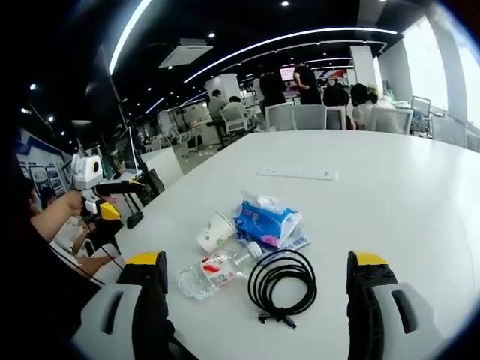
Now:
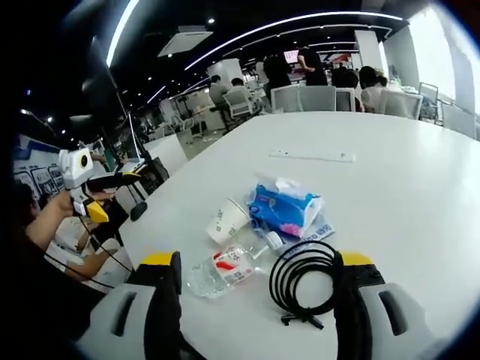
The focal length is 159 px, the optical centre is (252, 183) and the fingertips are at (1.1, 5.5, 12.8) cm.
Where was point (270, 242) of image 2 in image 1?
[251, 250]
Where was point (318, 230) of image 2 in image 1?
[294, 241]
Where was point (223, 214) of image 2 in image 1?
[211, 225]
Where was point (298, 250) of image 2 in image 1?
[275, 257]
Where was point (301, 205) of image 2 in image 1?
[279, 219]
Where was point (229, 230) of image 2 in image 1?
[216, 240]
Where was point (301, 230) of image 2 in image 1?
[279, 241]
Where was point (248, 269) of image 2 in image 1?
[231, 272]
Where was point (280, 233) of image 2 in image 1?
[260, 243]
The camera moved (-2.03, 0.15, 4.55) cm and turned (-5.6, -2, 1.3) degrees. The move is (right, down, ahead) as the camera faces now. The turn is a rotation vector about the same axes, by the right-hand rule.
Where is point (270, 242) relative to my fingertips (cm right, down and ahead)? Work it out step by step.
Match in image 1: (251, 250)
Lens distortion: too large to triangulate
Estimated depth ≈ 25.6 cm
Right of the camera ≈ 3.1 cm
Down from the camera ≈ 10.0 cm
Offset = (right, down, depth) − fingertips = (3.1, 10.0, 25.6) − (1.1, 5.5, 12.8) = (2.0, 4.5, 12.8) cm
Between the fingers? no
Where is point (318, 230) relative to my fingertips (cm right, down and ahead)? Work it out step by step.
Match in image 1: (294, 241)
Lens distortion: too large to triangulate
Estimated depth ≈ 26.2 cm
Right of the camera ≈ 11.9 cm
Down from the camera ≈ 8.5 cm
Offset = (right, down, depth) − fingertips = (11.9, 8.5, 26.2) − (1.1, 5.5, 12.8) = (10.8, 3.0, 13.4) cm
Between the fingers? no
